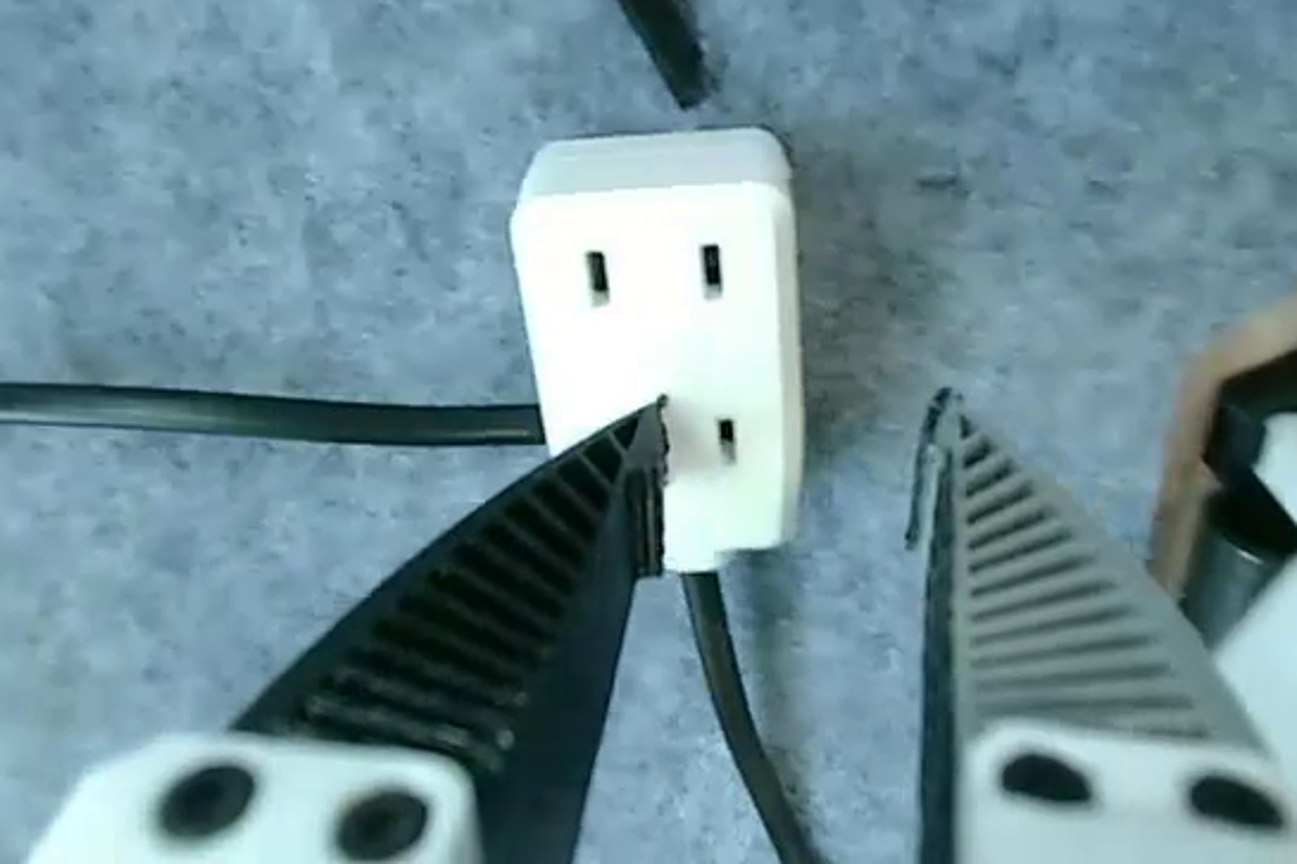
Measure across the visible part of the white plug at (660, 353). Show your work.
Physical size ≈ 3.0 cm
Edge pixels: (534, 361), (798, 345)
Size in pixels = sqrt((798 - 534)^2 + (361 - 345)^2) = 264 px
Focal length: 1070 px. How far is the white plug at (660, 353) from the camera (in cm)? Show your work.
Depth = focal length * physical size / size in pixels = 1070 * 3.0 / 264 = 12.2 cm
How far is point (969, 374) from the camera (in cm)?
13.7
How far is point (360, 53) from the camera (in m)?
0.120
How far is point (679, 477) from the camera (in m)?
0.131
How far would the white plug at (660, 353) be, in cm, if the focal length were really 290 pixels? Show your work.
Depth = focal length * physical size / size in pixels = 290 * 3.0 / 264 = 3.3 cm
